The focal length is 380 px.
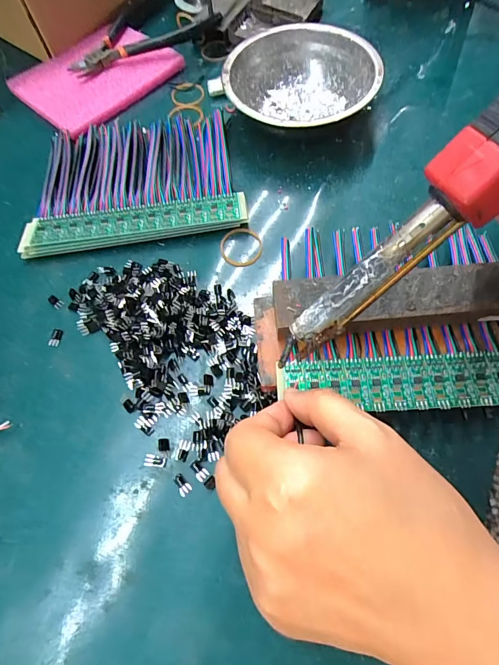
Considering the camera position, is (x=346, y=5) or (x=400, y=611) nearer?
(x=400, y=611)

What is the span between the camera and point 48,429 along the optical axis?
240 mm

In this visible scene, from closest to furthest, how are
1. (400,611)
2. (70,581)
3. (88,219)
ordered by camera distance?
(400,611) < (70,581) < (88,219)

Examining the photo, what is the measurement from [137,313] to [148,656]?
0.612ft

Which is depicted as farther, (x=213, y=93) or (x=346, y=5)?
(x=346, y=5)

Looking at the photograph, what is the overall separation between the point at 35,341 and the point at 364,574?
0.244 m

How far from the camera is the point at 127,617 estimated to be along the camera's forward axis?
0.200 meters

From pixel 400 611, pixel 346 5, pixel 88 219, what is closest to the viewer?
pixel 400 611

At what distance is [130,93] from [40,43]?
12.0cm

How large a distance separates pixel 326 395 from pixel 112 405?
0.451 ft

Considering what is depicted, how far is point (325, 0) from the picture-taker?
1.300 feet

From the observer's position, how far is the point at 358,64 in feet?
1.057

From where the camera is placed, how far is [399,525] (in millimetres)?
129

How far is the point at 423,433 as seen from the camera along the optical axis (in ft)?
0.733

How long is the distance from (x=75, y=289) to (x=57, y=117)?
18.9 cm

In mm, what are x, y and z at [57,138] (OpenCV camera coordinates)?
(-172, -174, 340)

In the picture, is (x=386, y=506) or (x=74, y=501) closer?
(x=386, y=506)

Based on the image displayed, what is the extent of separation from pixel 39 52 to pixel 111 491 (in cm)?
44.3

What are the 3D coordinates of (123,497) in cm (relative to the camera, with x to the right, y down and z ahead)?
(-7.2, 9.5, 22.2)

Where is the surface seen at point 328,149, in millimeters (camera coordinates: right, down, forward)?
(68, -157, 320)

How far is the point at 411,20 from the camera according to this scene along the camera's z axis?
38.9cm

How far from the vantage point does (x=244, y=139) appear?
337mm

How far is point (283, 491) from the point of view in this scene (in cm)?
13.4
